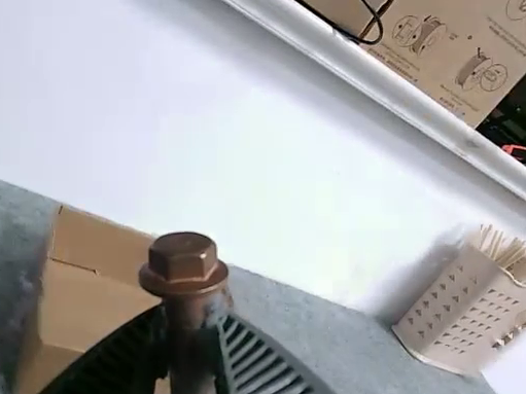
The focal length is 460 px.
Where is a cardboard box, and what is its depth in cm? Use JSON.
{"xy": [359, 18], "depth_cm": 40.0}
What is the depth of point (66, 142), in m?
0.445
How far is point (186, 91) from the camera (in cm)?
44.3
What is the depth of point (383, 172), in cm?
53.7
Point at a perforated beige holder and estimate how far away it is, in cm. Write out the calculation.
Position in the image: (474, 309)
Opposite edges: (427, 362), (506, 273)
Size in the image = √((506 − 427)² + (362 − 273)²) = 119 px
True size ≈ 15.2 cm
Depth = focal length × true size / size in the image = 460 × 15.2 / 119 = 58.8 cm
